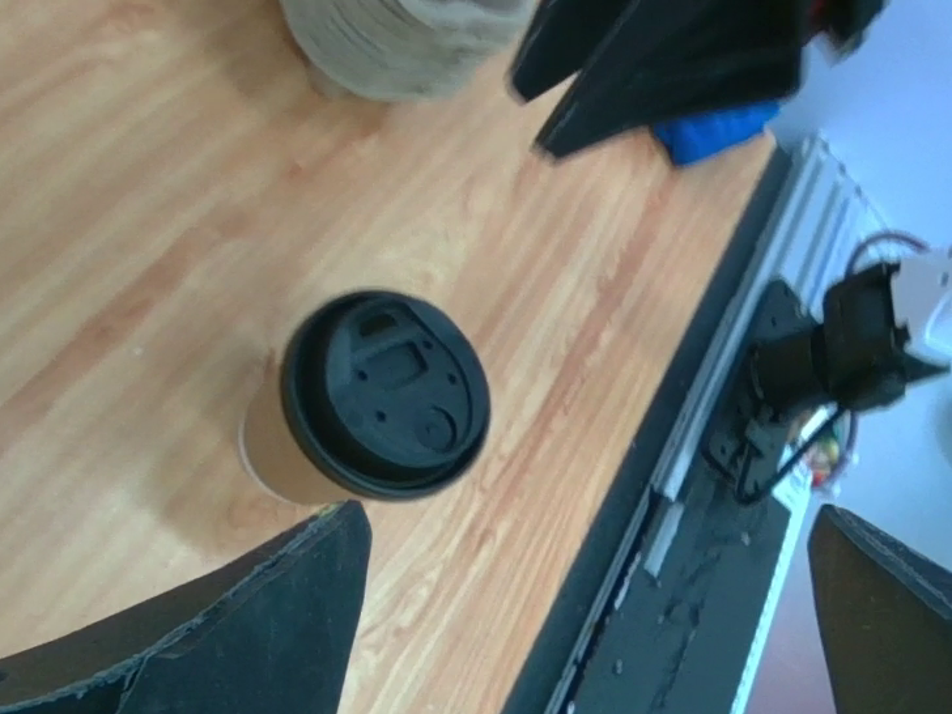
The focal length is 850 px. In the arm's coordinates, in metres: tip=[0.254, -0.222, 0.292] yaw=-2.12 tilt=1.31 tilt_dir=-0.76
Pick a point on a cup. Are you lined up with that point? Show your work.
Cup: at (368, 408)
Spot straight below the gripper: (181, 645)
Gap right in the picture ~ 0.028 m
Gap up in the picture ~ 0.081 m
Picture right, in the arm's axes = (cos(yaw), sin(yaw)) = (cos(-2.12), sin(-2.12)) = (-0.522, -0.853)
Picture up, in the arm's axes = (-sin(yaw), cos(yaw)) = (0.853, -0.522)
Move = gap right * picture right + gap up * picture up = 0.028 * (-0.522, -0.853) + 0.081 * (0.853, -0.522) = (0.054, -0.066) m
Target = tip + move = (0.254, -0.222) + (0.054, -0.066) = (0.308, -0.288) m
Length of the move = sqrt(0.054**2 + (-0.066)**2) = 0.085 m
Lined up (within 0.02 m)? 0.085 >= 0.02, so no
